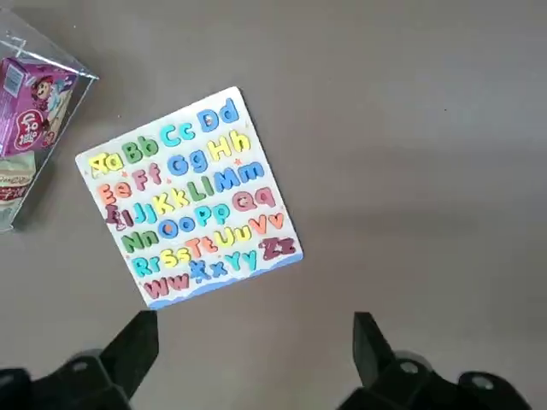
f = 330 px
The estimated width of the alphabet puzzle board is thirty centimetres.
